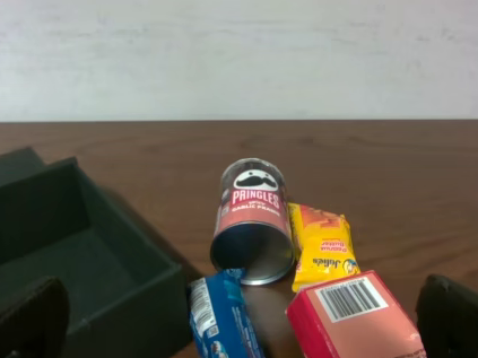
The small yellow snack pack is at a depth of 335 mm.
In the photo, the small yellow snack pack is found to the right of the gripper.
